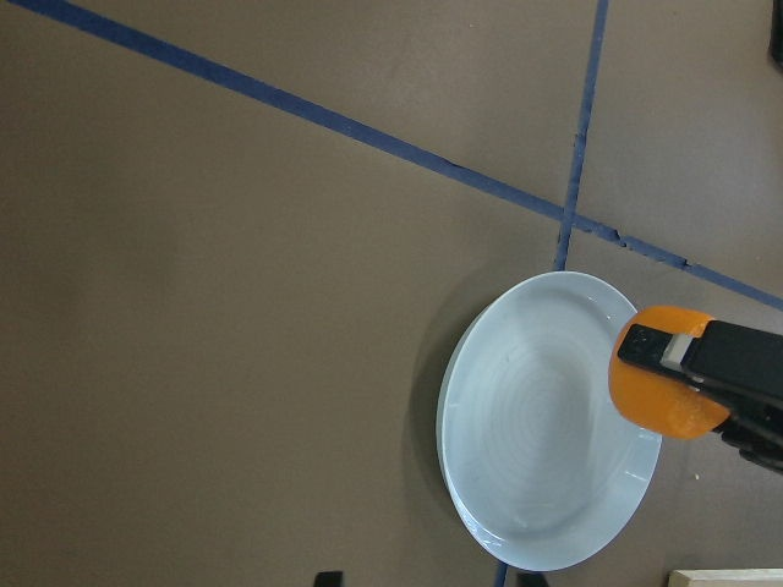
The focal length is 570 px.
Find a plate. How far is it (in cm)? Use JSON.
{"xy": [547, 471], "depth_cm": 37.7}
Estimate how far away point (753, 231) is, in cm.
48.8
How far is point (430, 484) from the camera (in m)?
0.338
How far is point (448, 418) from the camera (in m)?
0.339
